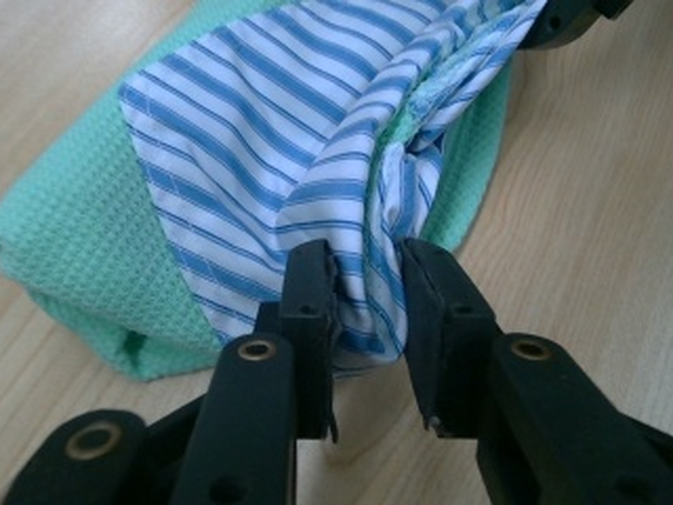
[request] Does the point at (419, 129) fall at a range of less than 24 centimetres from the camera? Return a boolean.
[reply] true
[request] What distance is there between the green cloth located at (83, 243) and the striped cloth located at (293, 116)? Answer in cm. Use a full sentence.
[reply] The actual distance between the green cloth located at (83, 243) and the striped cloth located at (293, 116) is close to 6.4 centimetres.
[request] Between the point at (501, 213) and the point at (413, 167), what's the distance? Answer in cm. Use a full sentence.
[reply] The distance from the point at (501, 213) to the point at (413, 167) is 5.4 centimetres.
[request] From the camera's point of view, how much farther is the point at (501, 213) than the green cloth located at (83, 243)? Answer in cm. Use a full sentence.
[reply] Relative to the green cloth located at (83, 243), the point at (501, 213) is further back by 3.1 centimetres.
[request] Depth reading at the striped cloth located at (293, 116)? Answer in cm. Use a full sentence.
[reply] The distance from the camera to the striped cloth located at (293, 116) is 12.4 centimetres.
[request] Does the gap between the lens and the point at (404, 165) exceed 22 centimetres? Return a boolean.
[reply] false
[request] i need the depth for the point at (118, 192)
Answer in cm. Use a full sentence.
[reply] The distance from the camera to the point at (118, 192) is 11.5 centimetres.
